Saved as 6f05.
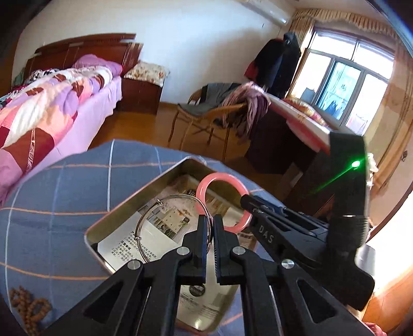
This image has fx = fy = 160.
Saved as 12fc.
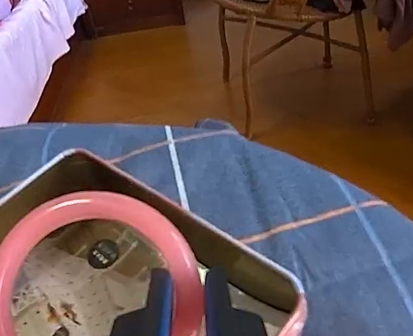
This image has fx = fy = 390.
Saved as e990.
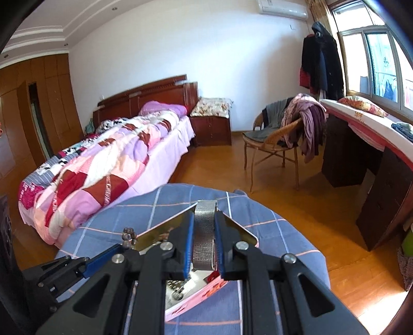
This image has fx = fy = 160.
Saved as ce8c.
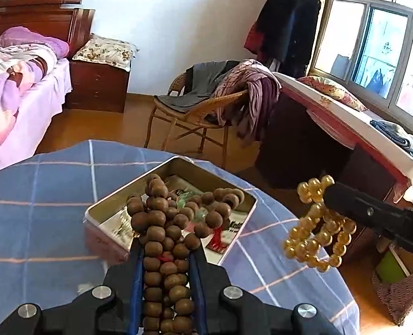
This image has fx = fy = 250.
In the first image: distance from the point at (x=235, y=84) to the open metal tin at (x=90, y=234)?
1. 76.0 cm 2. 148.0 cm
2.
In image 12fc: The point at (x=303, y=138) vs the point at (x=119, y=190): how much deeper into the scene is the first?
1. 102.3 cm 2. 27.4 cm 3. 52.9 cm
1.
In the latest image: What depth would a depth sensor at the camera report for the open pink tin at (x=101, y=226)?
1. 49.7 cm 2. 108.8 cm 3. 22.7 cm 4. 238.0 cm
3.
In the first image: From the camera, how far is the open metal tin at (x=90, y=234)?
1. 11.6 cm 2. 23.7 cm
1.
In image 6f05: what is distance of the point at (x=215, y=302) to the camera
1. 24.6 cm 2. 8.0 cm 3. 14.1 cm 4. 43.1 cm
3.
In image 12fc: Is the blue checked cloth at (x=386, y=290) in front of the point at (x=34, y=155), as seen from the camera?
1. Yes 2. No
1.
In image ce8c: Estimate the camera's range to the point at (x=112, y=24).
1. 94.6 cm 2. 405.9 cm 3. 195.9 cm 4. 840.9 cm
3.
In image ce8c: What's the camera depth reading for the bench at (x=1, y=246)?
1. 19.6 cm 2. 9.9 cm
1.
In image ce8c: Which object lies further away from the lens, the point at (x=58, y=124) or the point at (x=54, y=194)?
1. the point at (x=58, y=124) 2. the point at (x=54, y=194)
1.
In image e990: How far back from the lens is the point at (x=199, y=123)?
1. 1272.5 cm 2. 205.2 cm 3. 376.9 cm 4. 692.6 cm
2.
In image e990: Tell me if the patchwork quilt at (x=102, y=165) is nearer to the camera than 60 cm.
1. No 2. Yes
1.
